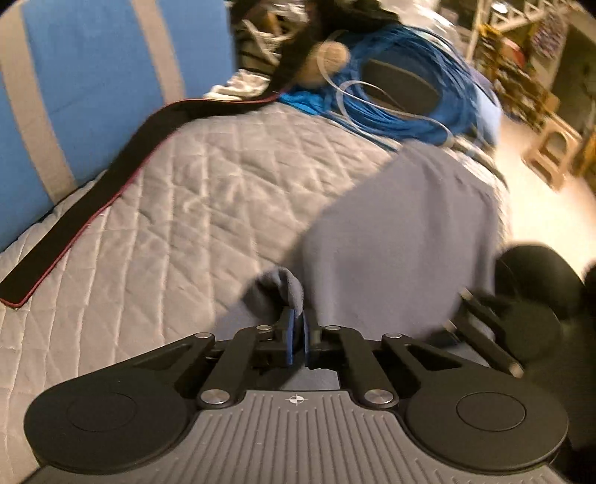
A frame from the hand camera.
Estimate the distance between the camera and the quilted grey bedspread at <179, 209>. 284 mm
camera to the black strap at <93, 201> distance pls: 270 mm
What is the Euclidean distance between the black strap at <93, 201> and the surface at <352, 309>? 315 mm
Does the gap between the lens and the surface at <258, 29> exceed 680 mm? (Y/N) N
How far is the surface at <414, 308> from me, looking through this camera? 200 mm
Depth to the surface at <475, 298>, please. 165 mm
